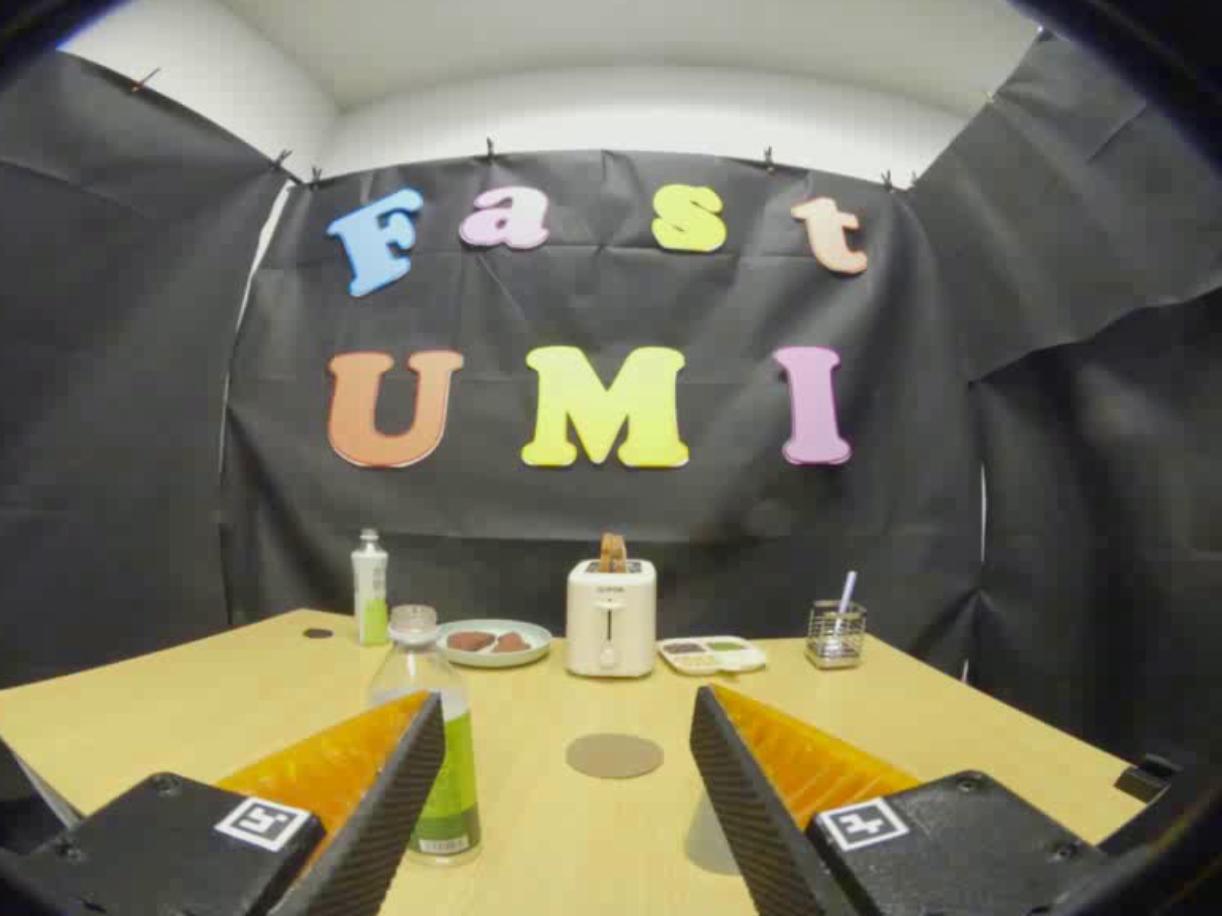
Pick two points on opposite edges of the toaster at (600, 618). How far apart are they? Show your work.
Actual span ≈ 12.0 cm
Edge pixels: (566, 618), (655, 618)
Apparent span = 655 − 566 = 89 px
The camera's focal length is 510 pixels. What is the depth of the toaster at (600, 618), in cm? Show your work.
Depth = focal length × actual span / apparent span = 510 × 12.0 / 89 = 68.8 cm
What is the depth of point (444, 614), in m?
0.961
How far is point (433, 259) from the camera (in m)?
1.037
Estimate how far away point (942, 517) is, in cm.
92.0
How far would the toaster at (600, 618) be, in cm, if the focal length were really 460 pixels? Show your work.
Depth = focal length × actual span / apparent span = 460 × 12.0 / 89 = 62.0 cm
